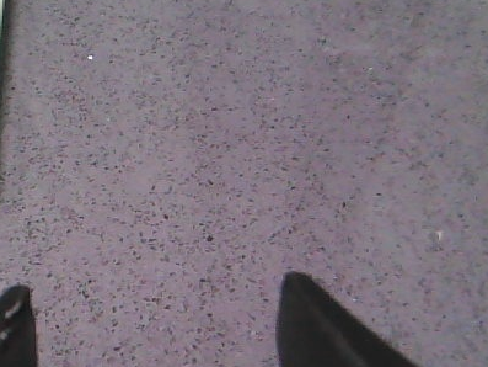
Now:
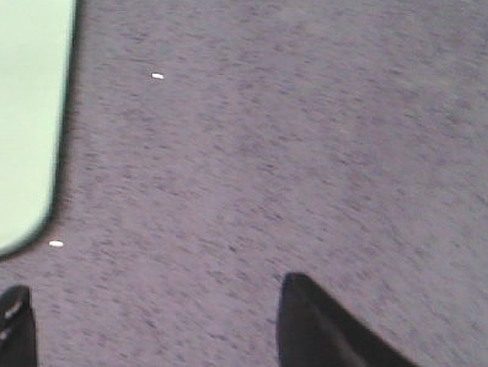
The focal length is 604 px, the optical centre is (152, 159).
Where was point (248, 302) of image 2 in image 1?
[182, 266]
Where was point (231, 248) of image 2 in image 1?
[165, 215]
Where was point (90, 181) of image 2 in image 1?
[23, 163]
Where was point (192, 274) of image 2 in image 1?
[126, 244]
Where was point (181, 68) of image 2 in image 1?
[113, 48]
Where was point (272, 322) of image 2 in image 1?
[205, 283]
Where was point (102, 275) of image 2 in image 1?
[35, 252]
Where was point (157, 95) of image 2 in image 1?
[91, 76]
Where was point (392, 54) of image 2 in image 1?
[318, 24]
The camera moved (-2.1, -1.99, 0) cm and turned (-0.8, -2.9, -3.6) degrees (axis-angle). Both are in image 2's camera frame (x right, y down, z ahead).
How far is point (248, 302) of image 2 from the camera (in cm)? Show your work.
In image 1: (182, 266)
Lens distortion: small
Without the rotation = (182, 266) rotated by (0.8, 2.9, 3.6) degrees = (206, 260)
Disparity in x = 206 - 248 = -42 px
Pixels from centre = 206 - 152 = 54 px
Depth = (focal length × move right - pixels from centre × move ahead) / disparity = (604 × (-2.1) - 54 × 0) / (-42) = (-1268.4 - 0) / (-42) = -1268.4 / (-42) = 30.2 cm
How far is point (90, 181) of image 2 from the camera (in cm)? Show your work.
In image 1: (23, 163)
Lens distortion: small
Without the rotation = (23, 163) rotated by (0.8, 2.9, 3.6) degrees = (55, 147)
Disparity in x = 55 - 90 = -35 px
Pixels from centre = 55 - 152 = -97 px
Depth = (focal length × move right - pixels from centre × move ahead) / disparity = (604 × (-2.1) - (-97) × 0) / (-35) = (-1268.4 - 0) / (-35) = -1268.4 / (-35) = 36.2 cm
